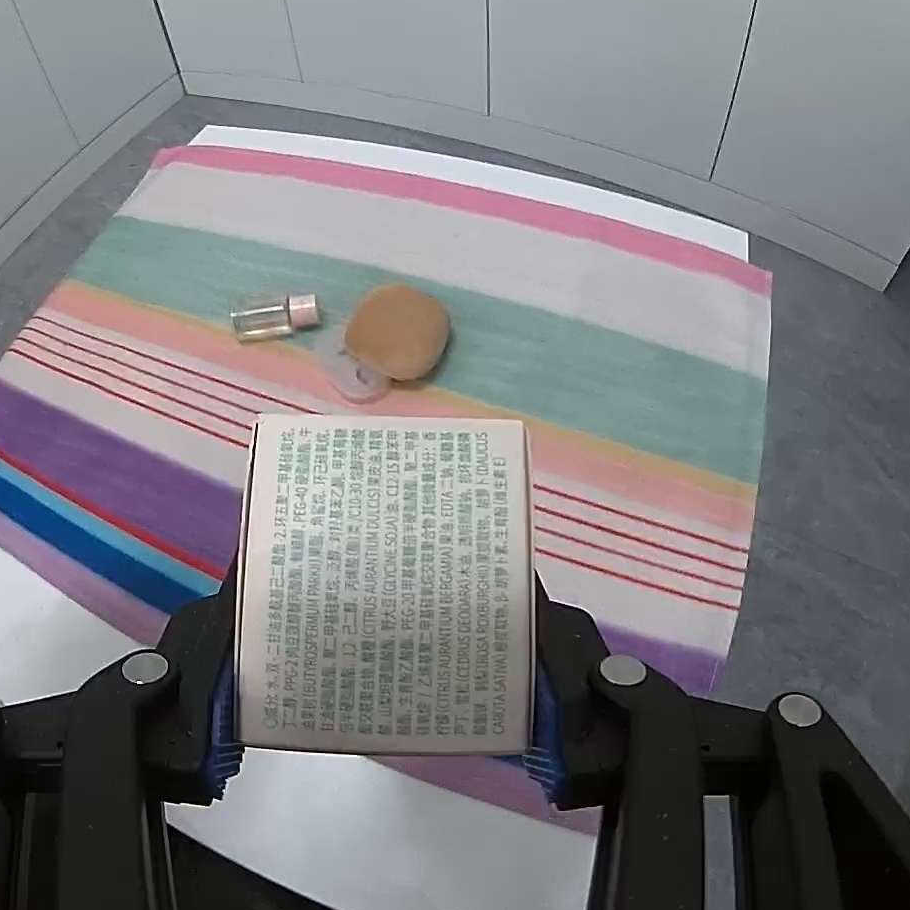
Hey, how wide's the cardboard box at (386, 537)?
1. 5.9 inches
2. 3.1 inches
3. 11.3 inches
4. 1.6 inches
4
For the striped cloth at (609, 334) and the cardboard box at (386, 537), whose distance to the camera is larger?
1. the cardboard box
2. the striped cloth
2
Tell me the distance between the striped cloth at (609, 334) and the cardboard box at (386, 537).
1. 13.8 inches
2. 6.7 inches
1
